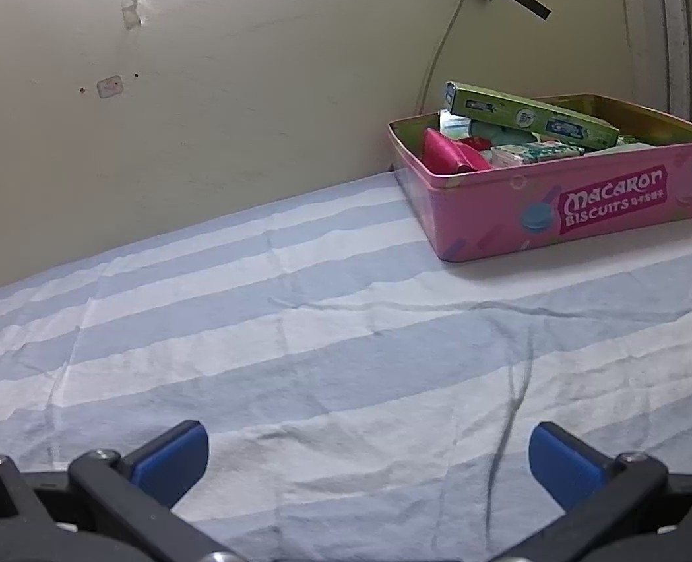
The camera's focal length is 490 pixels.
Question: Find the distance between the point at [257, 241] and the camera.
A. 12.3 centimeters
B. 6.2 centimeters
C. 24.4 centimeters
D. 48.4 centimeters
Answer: D

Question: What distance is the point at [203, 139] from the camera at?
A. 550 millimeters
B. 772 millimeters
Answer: A

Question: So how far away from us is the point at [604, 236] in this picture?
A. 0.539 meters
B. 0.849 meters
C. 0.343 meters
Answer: C

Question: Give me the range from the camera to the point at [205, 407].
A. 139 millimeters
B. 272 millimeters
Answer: B

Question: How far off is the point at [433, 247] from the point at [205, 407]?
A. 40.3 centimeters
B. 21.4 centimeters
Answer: B

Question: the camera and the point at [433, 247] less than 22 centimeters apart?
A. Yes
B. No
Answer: B

